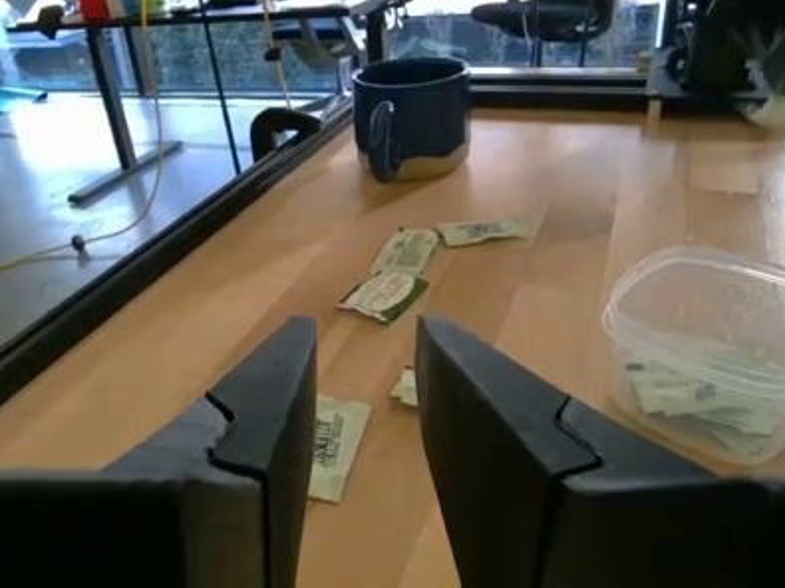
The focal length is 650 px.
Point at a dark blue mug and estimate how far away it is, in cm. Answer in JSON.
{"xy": [416, 118], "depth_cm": 54.2}
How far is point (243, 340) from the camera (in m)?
0.389
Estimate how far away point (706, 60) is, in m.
0.626
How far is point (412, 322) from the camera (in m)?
0.385
